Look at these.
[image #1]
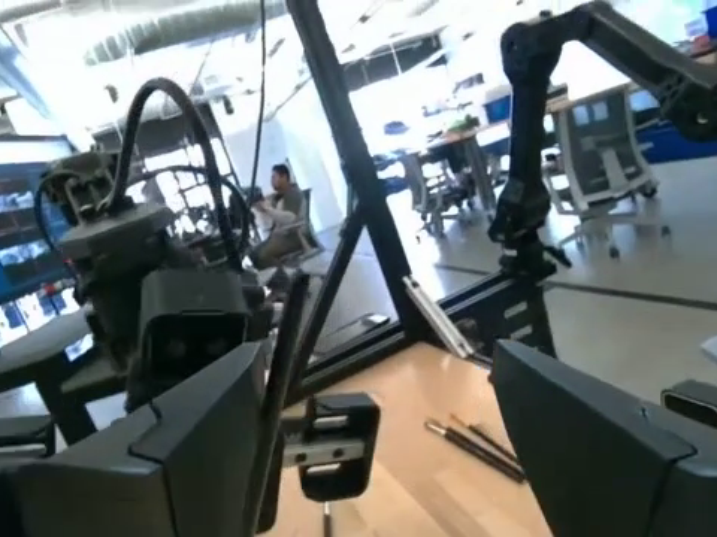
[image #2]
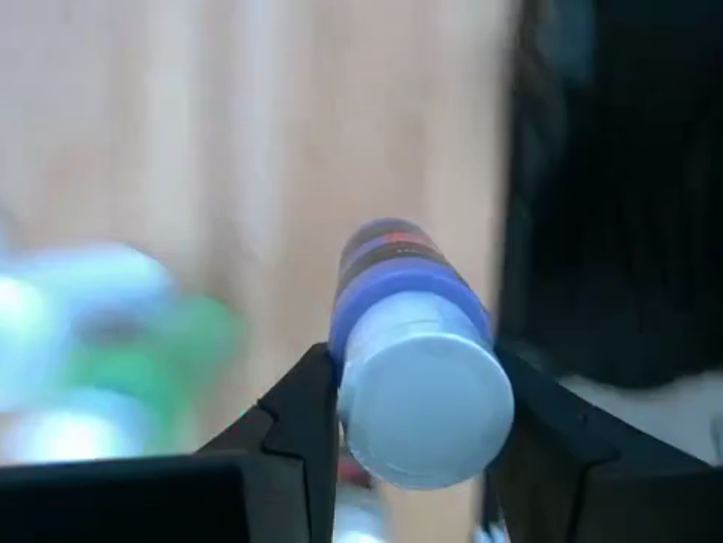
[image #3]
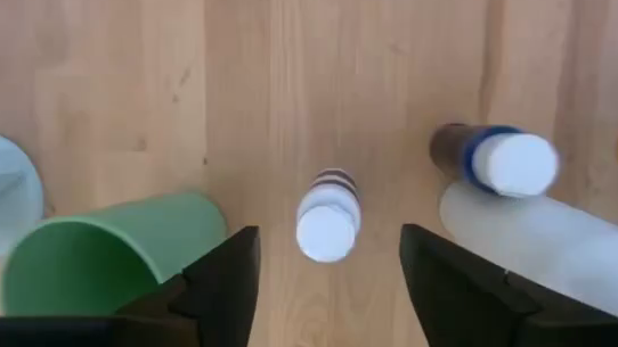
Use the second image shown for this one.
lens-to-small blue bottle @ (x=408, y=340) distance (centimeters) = 7
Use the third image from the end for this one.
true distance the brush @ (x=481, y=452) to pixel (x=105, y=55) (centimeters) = 528
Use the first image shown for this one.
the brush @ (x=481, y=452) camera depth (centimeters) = 46
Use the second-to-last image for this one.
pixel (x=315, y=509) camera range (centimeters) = 7
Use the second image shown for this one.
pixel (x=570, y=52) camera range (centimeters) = 30
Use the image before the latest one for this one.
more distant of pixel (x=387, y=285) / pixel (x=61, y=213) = pixel (x=61, y=213)
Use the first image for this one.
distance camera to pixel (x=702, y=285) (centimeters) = 257
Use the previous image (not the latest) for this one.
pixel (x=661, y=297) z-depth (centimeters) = 33
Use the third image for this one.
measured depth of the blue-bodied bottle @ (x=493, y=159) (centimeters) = 16
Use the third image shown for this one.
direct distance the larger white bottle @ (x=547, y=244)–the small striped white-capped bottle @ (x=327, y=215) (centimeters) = 9
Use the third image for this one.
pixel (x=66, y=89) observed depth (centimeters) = 27
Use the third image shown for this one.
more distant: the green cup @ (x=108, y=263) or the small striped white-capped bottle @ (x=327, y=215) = green cup
